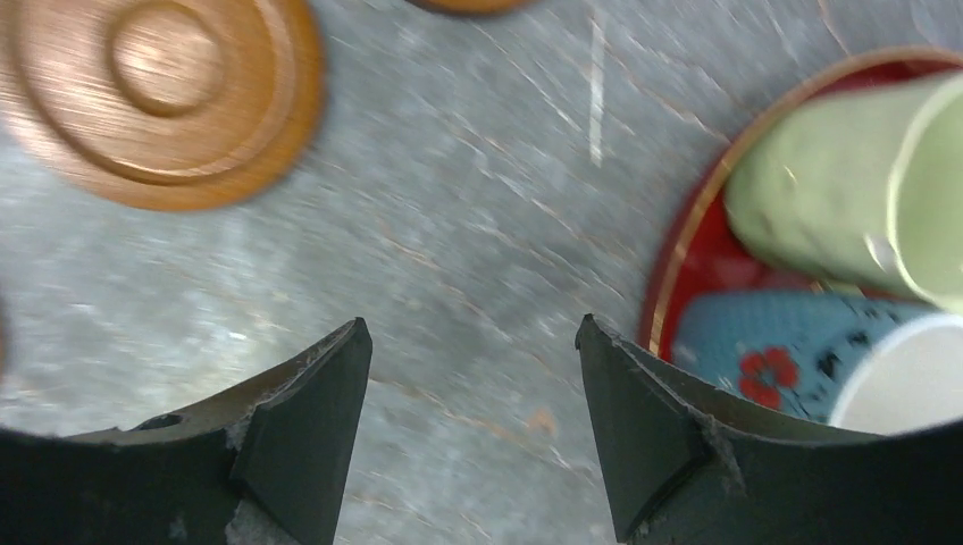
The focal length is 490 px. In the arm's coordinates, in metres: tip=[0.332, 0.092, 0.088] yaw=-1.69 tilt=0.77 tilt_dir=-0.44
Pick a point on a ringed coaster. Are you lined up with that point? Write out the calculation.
Ringed coaster: at (161, 91)
Spot straight below the gripper: (424, 283)
Gap right in the picture ≈ -0.098 m
Gap up in the picture ≈ 0.078 m
Picture right, in the arm's axes = (cos(yaw), sin(yaw)) = (cos(-1.69), sin(-1.69)) = (-0.119, -0.993)
Picture up, in the arm's axes = (-sin(yaw), cos(yaw)) = (0.993, -0.119)
Move = gap right × picture right + gap up × picture up = -0.098 × (-0.119, -0.993) + 0.078 × (0.993, -0.119) = (0.089, 0.088) m
Goal = tip + move = (0.332, 0.092) + (0.089, 0.088) = (0.421, 0.180) m
Distance to move = √(0.089² + 0.088²) = 0.125 m
Lined up (within 0.02 m)? 0.125 ≥ 0.02, so no
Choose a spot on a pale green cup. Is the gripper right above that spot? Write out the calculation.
Pale green cup: at (844, 187)
Spot straight below the gripper: (424, 283)
Gap right in the picture ≈ 0.150 m
Gap up in the picture ≈ 0.042 m
Picture right, in the arm's axes = (cos(yaw), sin(yaw)) = (cos(-1.69), sin(-1.69)) = (-0.119, -0.993)
Picture up, in the arm's axes = (-sin(yaw), cos(yaw)) = (0.993, -0.119)
Move = gap right × picture right + gap up × picture up = 0.150 × (-0.119, -0.993) + 0.042 × (0.993, -0.119) = (0.024, -0.154) m
Goal = tip + move = (0.332, 0.092) + (0.024, -0.154) = (0.356, -0.062) m
Distance to move = √(0.024² + (-0.154)²) = 0.156 m
Lined up (within 0.02 m)? 0.156 ≥ 0.02, so no
